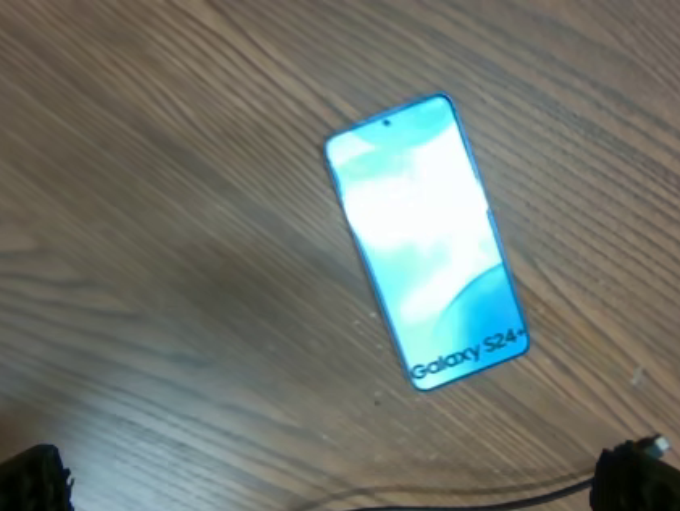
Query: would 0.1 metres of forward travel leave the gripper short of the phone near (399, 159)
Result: Yes.
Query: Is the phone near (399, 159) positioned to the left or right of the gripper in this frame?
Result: Right.
